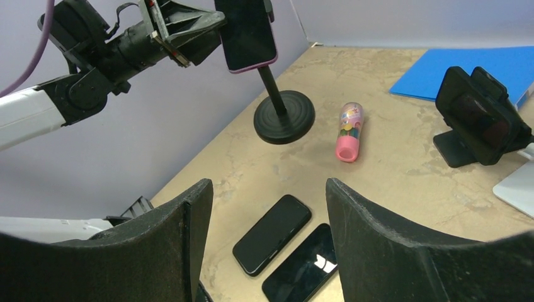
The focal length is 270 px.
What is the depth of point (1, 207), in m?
0.584
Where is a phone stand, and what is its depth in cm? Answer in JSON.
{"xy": [458, 156], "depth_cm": 41.8}
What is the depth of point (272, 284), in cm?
42.1
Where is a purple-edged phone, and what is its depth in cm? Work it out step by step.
Location: (247, 39)
Opposite edges: (221, 37), (270, 26)
Size in pixels = √((270 − 221)² + (37 − 26)²) = 50 px
Real size ≈ 6.8 cm
Distance = focal length × real size ÷ size in pixels = 270 × 6.8 ÷ 50 = 36.7 cm
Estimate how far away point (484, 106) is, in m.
0.343
